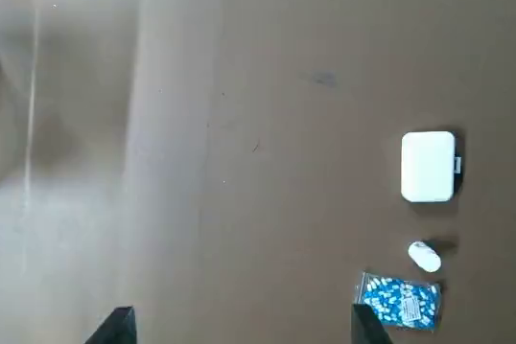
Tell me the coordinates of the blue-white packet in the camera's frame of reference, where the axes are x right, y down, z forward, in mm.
(231, 210, 617)
